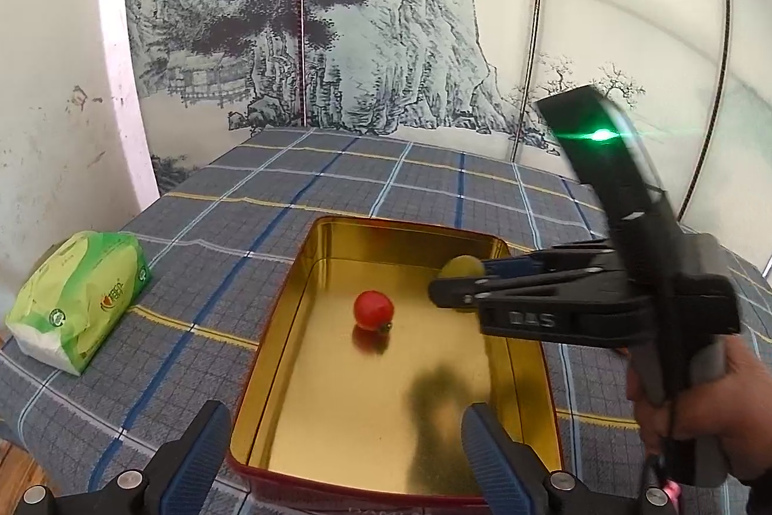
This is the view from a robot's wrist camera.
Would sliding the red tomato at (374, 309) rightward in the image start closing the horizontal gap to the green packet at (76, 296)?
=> no
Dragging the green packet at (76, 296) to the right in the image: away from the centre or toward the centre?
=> toward the centre
